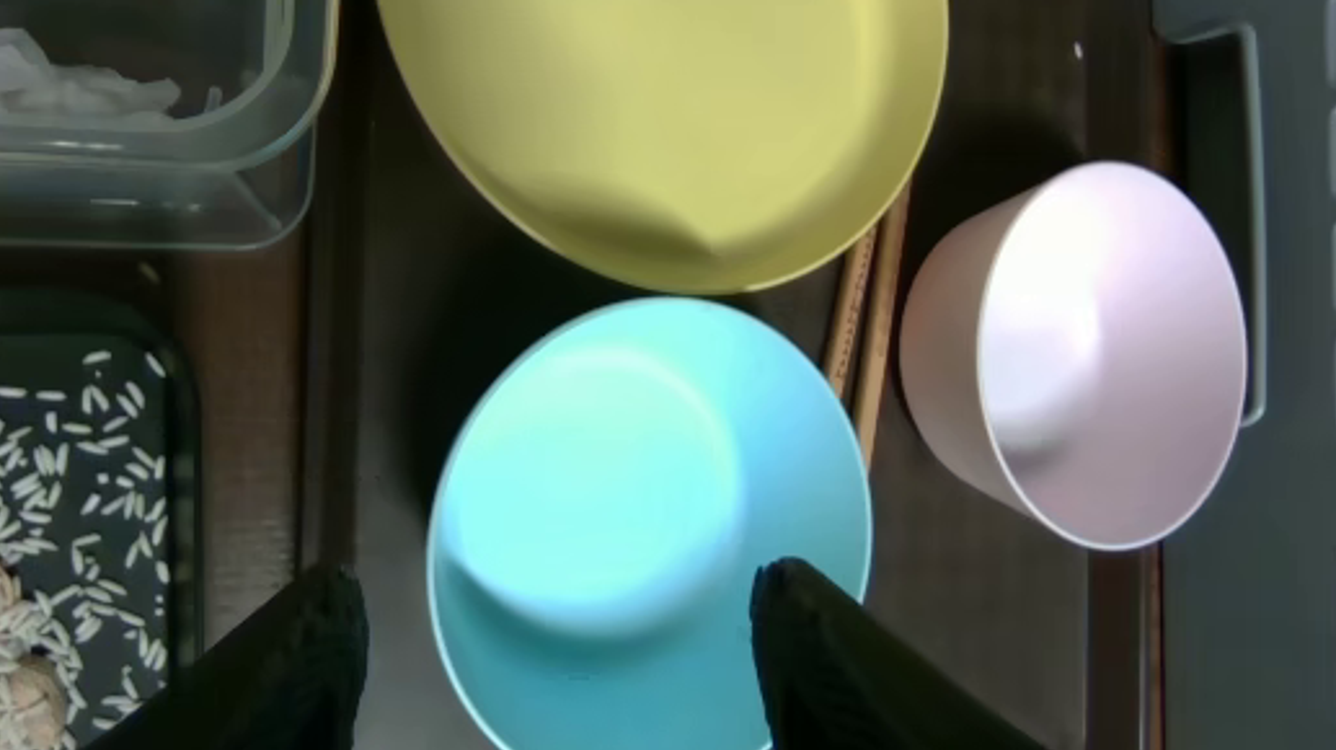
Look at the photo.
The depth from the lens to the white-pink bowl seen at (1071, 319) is thirty centimetres.
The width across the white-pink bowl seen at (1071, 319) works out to eleven centimetres.
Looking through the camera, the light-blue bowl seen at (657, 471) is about twenty-five centimetres away.
